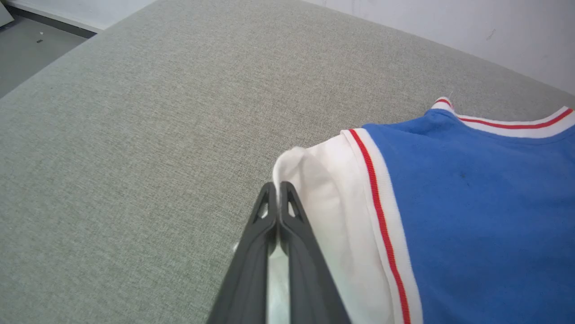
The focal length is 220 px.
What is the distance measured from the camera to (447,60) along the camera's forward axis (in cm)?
26.7

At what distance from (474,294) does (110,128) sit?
0.272 m

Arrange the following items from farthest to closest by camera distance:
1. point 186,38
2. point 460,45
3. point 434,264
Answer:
point 460,45
point 186,38
point 434,264

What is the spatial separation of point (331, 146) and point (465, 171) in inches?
3.73

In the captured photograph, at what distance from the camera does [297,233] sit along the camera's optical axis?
0.231 feet

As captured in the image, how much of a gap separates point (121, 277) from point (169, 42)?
0.759ft

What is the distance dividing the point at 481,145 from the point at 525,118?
102 mm

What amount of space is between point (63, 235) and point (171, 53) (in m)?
0.185

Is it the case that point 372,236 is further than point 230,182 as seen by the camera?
No

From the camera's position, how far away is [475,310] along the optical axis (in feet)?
0.378

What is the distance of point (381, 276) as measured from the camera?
121 millimetres

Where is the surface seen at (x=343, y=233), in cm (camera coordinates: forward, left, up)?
(13.1, -3.4, -4.5)

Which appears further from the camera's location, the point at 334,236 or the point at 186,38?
the point at 186,38

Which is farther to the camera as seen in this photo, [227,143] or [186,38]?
[186,38]

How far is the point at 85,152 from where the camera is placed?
0.164 metres

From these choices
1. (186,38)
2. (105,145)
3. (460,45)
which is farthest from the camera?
(460,45)

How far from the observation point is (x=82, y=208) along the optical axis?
14.4 cm

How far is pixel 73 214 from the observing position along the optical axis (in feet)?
0.468

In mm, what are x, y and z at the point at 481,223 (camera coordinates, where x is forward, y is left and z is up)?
(134, -123, -42)

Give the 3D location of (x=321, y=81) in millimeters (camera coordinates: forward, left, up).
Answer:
(211, -34, 71)

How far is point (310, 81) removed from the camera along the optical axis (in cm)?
21.0

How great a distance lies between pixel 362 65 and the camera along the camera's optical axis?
0.235 meters

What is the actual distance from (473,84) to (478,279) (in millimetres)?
211
